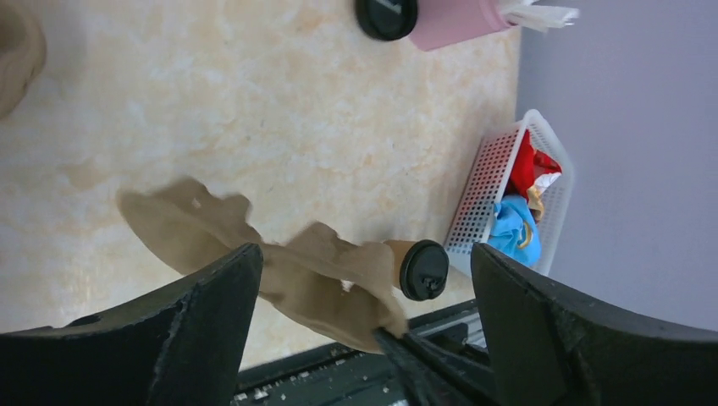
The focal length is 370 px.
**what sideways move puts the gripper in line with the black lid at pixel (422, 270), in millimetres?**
right: 81 millimetres

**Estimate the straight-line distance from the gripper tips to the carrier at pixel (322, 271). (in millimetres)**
63 millimetres

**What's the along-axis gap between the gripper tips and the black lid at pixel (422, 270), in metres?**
0.178 metres

